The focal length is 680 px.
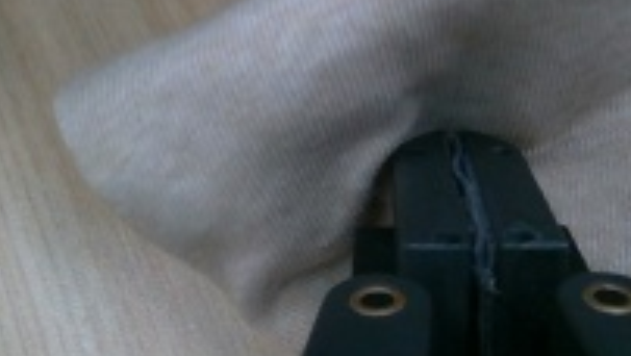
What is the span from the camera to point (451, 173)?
3.03 inches

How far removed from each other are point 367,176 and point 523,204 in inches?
0.87

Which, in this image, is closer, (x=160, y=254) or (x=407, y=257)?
(x=407, y=257)

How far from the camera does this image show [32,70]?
0.466 ft

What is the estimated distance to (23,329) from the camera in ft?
0.396

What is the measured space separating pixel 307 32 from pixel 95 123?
0.029 metres

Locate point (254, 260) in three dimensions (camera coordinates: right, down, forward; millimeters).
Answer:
(-7, 10, 86)

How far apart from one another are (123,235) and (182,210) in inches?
1.67

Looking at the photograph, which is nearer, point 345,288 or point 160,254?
point 345,288

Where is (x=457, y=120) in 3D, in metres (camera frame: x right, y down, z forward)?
(0.018, -0.007, 0.083)

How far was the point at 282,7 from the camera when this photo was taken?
0.078 meters

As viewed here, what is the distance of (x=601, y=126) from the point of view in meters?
0.084

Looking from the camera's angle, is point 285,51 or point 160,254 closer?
point 285,51

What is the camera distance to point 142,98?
84mm

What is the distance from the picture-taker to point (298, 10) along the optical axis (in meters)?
0.078

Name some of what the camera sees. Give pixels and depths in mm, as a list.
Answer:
- sock [435,64]: 75 mm

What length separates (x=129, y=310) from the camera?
0.120 m
